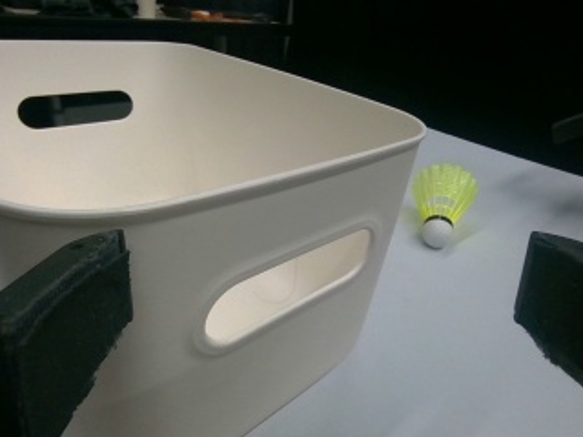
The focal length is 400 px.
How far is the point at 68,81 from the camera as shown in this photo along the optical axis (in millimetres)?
293

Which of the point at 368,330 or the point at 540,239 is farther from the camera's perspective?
the point at 368,330

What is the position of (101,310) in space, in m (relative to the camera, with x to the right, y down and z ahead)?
(-0.036, 0.017, 0.074)

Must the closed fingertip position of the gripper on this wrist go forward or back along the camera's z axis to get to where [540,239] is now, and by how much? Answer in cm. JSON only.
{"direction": "back", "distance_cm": 3.0}

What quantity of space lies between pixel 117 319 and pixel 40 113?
5.148 ft

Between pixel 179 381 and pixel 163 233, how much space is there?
2.50 inches

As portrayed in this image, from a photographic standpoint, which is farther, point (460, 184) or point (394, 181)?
point (460, 184)

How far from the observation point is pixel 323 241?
0.495 ft

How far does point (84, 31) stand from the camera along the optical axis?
97.3 centimetres

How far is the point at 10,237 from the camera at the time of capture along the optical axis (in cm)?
9.0

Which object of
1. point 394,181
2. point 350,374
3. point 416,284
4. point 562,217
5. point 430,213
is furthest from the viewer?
point 562,217

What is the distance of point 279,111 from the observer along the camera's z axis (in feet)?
0.880

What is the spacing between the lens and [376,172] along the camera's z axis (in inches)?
5.99

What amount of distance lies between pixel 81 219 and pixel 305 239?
0.077 metres

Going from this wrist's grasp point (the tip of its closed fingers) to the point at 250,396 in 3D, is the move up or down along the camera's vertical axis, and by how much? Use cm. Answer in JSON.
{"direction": "down", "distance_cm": 7.2}

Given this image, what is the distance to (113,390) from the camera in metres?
0.116

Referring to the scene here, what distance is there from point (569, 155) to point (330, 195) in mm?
689

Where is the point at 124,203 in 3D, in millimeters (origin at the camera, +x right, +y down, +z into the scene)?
(-150, -14, 354)

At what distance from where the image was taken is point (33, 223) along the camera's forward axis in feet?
0.289

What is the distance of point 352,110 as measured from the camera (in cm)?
22.2

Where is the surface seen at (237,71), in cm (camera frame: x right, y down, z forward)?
(-3.9, -10.8, 28.9)

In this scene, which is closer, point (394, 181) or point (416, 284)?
point (394, 181)

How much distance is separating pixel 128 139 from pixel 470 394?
1.047ft

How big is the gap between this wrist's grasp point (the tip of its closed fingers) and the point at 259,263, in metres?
0.027

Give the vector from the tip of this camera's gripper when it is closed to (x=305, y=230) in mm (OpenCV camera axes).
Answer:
(-4, -3, 25)

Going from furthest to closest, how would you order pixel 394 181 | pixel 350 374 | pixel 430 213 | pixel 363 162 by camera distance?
pixel 430 213 → pixel 350 374 → pixel 394 181 → pixel 363 162

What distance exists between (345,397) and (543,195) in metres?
0.432
